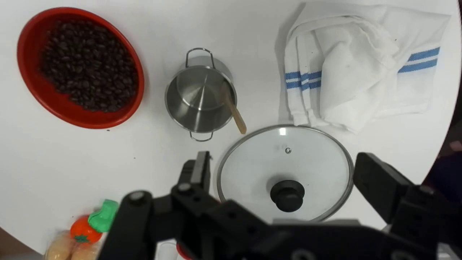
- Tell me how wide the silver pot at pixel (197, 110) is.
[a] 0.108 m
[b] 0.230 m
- [a]
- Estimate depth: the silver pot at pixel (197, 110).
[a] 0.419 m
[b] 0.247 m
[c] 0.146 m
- [a]
